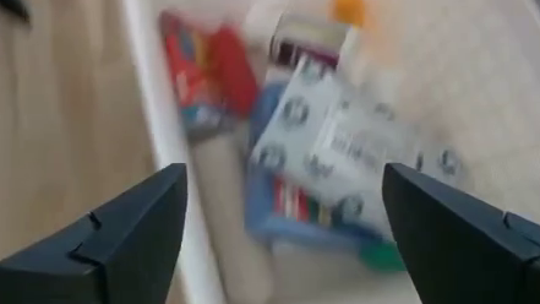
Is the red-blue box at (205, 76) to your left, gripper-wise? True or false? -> true
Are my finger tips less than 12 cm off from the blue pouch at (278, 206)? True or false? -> false
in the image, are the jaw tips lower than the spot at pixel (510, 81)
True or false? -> True.
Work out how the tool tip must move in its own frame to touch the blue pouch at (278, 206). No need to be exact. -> It's 0.01 m right, 0.15 m down and 0.23 m forward in the gripper's frame.
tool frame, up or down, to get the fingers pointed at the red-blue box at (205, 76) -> Move the gripper down.
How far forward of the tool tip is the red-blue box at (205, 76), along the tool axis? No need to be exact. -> Something like 0.36 m.
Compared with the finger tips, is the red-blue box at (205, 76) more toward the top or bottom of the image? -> The red-blue box at (205, 76) is nearer the top of the image than the finger tips.
